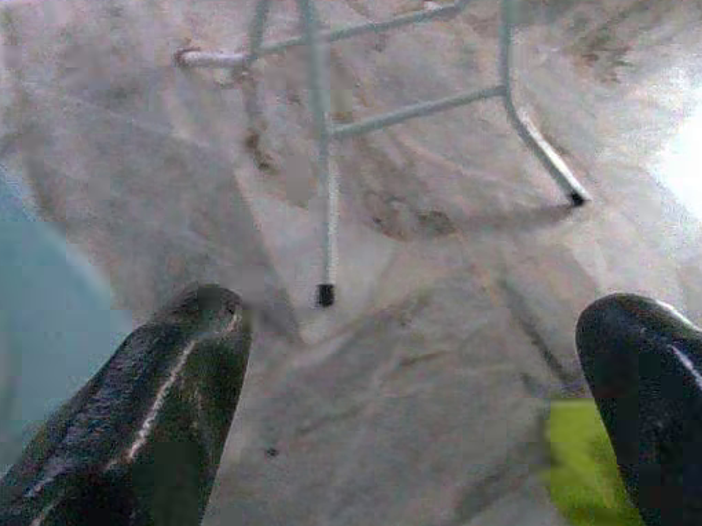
Need depth of the surface at (562, 208) from the camera. [cm] Format: JSON Answer: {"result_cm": 98.8}
Checking: how far is the surface at (643, 70) from my camera right now? [cm] Format: JSON Answer: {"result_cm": 121.9}
From where the camera is, is the surface at (424, 497) the more distant one compared to the surface at (602, 76)? Format: JSON Answer: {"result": false}
Of the surface at (654, 327) and the surface at (412, 397), which sits deeper in the scene? Format: JSON Answer: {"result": "surface at (412, 397)"}
In this image, is the surface at (646, 54) over 70 cm away from the camera? Format: JSON Answer: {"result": true}
